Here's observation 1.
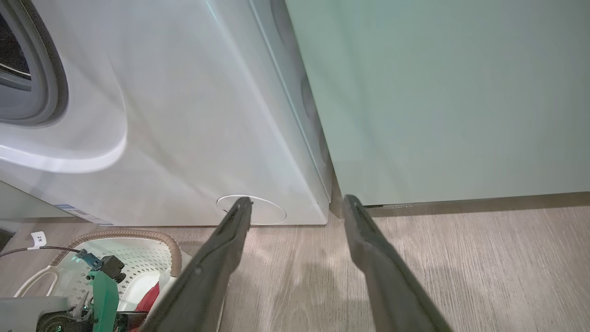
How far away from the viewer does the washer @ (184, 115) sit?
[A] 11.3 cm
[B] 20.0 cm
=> [B] 20.0 cm
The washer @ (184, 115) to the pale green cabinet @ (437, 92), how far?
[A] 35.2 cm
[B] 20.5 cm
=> [B] 20.5 cm
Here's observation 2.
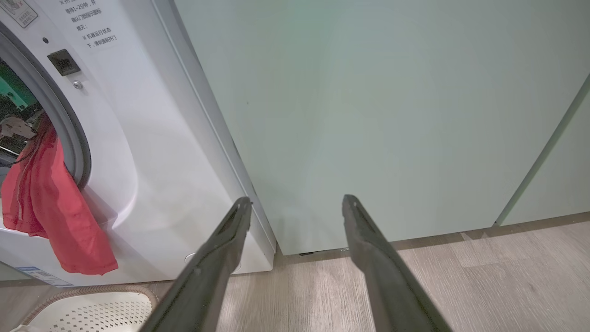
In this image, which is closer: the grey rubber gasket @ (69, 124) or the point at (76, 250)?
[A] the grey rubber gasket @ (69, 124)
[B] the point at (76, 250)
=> [A] the grey rubber gasket @ (69, 124)
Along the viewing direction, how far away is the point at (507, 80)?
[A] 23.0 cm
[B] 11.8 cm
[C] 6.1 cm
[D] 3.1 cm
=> [A] 23.0 cm
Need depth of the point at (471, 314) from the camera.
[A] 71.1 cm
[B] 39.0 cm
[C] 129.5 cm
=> [B] 39.0 cm
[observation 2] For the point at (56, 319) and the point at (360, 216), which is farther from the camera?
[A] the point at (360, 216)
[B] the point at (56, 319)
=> [B] the point at (56, 319)
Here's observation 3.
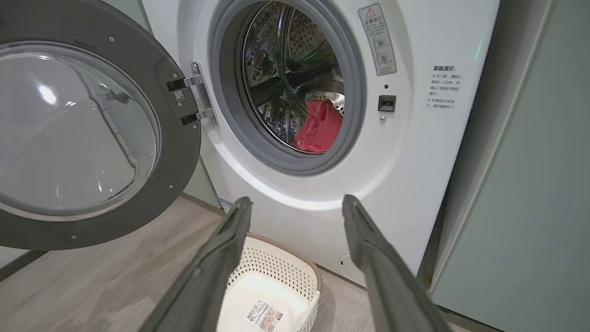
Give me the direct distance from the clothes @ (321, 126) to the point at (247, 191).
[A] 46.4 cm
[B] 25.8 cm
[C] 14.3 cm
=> [B] 25.8 cm
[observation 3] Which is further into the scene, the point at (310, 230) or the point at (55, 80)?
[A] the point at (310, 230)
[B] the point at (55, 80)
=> [A] the point at (310, 230)
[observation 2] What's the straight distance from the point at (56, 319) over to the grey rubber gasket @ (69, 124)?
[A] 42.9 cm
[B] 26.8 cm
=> [A] 42.9 cm
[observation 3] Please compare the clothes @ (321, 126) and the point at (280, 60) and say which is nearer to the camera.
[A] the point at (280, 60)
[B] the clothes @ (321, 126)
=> [B] the clothes @ (321, 126)
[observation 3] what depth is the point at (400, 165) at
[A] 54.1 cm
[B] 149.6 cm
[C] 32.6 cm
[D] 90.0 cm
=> [C] 32.6 cm
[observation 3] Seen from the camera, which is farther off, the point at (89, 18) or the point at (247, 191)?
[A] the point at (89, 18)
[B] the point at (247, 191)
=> [B] the point at (247, 191)
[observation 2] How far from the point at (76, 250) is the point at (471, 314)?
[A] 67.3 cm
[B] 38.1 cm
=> [A] 67.3 cm
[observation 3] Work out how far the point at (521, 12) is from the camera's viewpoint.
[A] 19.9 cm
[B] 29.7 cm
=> [A] 19.9 cm
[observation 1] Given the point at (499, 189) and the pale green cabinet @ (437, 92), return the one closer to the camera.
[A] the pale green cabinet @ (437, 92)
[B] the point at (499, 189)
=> [A] the pale green cabinet @ (437, 92)
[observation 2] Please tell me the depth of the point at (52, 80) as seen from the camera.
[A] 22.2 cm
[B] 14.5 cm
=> [A] 22.2 cm
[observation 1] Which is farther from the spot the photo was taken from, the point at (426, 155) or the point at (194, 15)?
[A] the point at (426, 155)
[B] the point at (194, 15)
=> [A] the point at (426, 155)
